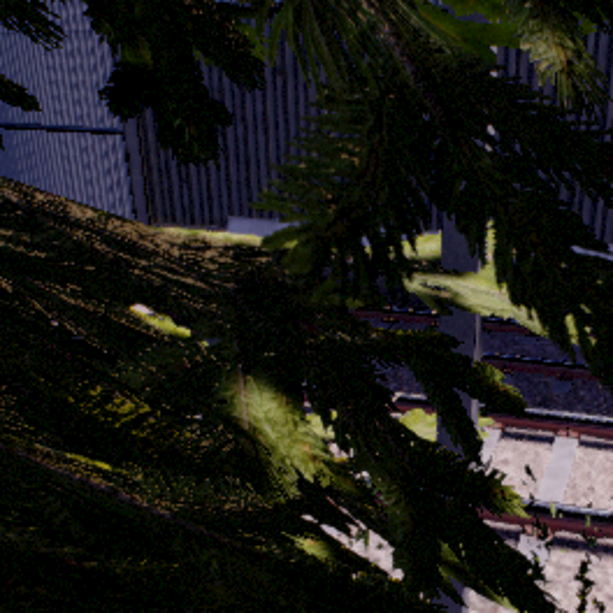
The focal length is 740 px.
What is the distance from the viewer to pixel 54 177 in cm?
1839

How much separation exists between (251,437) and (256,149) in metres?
8.71

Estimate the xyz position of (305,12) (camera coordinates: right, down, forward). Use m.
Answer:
(0.01, -0.34, 0.98)

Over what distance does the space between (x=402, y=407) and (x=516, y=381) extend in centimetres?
207

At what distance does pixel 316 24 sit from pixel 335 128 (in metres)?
0.20

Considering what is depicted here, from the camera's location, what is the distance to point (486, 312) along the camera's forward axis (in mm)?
2910

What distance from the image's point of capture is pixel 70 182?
1811 cm

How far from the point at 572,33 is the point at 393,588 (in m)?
0.93

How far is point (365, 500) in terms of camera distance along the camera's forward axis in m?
2.68

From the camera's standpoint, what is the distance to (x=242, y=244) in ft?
9.96

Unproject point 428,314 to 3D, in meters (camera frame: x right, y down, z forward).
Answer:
(1.96, 0.14, 11.89)

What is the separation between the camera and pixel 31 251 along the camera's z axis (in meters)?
2.05

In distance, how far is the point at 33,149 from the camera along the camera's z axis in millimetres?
18675

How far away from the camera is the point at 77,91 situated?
688 inches

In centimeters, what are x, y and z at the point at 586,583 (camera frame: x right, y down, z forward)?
(131, 130, 319)

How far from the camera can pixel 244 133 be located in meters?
10.2

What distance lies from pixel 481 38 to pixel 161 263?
1.44 m

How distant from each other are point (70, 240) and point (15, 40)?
687 inches
